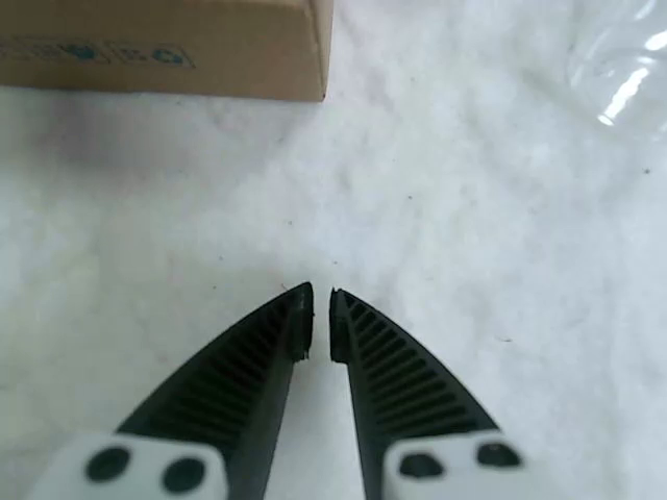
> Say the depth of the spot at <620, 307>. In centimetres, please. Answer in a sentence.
Relative to the camera, the spot at <620, 307> sits at a depth of 17.1 centimetres.
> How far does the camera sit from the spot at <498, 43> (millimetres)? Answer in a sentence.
Seen from the camera, the spot at <498, 43> lies at a depth of 185 millimetres.
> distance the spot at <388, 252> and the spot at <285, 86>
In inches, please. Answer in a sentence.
Going straight from the spot at <388, 252> to the spot at <285, 86> covers 2.8 inches.
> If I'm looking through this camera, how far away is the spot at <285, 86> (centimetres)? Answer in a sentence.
The distance from the camera to the spot at <285, 86> is 17.1 centimetres.
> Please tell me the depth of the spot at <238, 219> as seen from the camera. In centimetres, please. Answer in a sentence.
The spot at <238, 219> sits 18.1 centimetres from the camera.
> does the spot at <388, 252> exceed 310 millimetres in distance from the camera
Nope
